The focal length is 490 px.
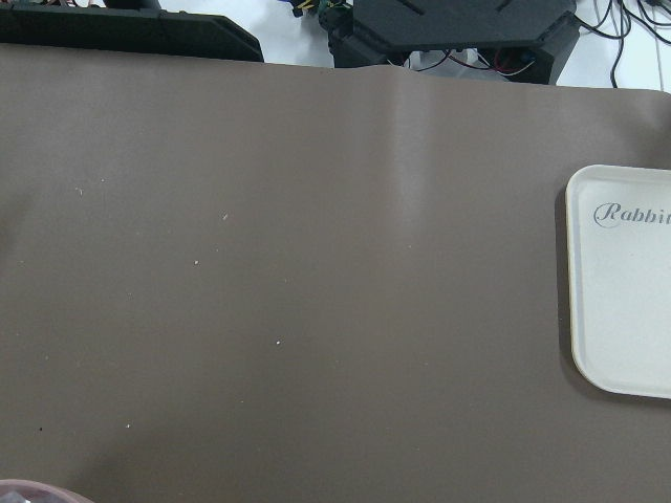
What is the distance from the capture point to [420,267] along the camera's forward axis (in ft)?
1.54

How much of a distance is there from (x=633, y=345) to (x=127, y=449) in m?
0.46

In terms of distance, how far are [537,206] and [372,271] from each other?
17.8cm

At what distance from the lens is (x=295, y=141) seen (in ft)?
1.74

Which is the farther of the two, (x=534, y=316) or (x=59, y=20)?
(x=59, y=20)

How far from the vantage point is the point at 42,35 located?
0.59 meters

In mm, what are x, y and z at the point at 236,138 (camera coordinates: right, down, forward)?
(-110, -128, 538)

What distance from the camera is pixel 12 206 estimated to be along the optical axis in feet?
1.72

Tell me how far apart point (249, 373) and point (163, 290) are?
0.397 feet

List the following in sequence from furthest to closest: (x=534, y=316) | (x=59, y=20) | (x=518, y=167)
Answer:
1. (x=59, y=20)
2. (x=518, y=167)
3. (x=534, y=316)

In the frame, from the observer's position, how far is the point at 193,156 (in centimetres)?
53.3

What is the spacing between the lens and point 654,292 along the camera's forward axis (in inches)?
17.55

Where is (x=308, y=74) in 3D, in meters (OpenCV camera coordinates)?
(-0.031, -0.208, 0.565)

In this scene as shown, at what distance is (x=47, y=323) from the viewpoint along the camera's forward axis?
473 mm

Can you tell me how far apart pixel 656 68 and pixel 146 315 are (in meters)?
0.72

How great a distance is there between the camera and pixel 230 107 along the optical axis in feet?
1.82

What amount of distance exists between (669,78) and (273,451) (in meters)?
0.69

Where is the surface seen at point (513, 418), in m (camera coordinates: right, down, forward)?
(0.151, 0.140, 0.416)

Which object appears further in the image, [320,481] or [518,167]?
[518,167]

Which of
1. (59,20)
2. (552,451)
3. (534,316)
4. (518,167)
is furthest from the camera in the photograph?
(59,20)

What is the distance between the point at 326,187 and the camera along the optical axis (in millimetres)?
509

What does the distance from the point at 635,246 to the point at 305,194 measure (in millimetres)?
325

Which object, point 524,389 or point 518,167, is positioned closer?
point 524,389
